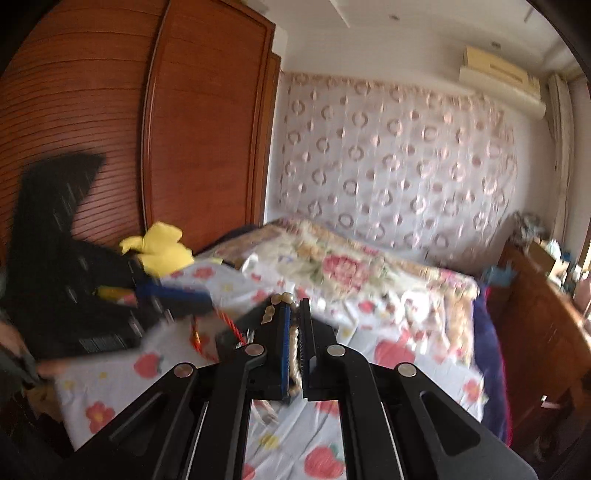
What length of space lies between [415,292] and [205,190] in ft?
3.806

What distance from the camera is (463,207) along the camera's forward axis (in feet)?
4.997

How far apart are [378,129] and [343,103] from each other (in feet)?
1.349

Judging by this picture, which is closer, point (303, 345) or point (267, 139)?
point (303, 345)

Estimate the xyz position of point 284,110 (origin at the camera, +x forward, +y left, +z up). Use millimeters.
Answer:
(2018, 106, 1411)

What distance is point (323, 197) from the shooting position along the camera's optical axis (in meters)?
2.160

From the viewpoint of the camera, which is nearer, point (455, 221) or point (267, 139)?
point (455, 221)

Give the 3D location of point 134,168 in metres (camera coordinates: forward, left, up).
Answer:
(0.702, 0.641, 0.321)

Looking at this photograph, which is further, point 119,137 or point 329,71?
point 329,71

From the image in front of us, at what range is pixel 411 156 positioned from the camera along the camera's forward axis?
1.635 metres

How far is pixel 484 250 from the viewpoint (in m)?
1.496

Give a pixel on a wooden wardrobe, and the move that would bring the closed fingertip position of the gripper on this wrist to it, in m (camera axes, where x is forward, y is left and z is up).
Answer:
(166, 129), offset (0.603, 0.526, 0.528)

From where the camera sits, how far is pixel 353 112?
5.687 ft

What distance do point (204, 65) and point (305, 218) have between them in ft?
5.775

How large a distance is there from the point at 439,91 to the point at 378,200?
47.20 inches

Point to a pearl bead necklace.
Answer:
(294, 351)

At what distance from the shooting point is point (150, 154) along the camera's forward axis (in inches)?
28.16

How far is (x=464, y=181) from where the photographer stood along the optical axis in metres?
1.453

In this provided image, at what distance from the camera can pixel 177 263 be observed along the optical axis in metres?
0.729
